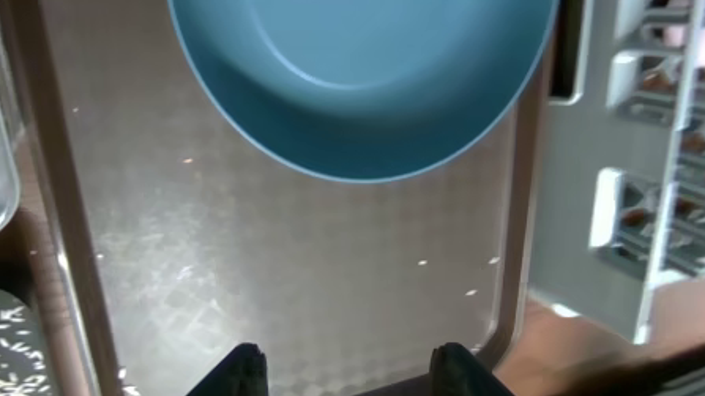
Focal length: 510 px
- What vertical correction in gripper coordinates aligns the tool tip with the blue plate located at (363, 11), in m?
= 0.035 up
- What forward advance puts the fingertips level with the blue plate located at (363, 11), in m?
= 0.232
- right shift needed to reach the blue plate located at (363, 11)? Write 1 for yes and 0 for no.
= 1
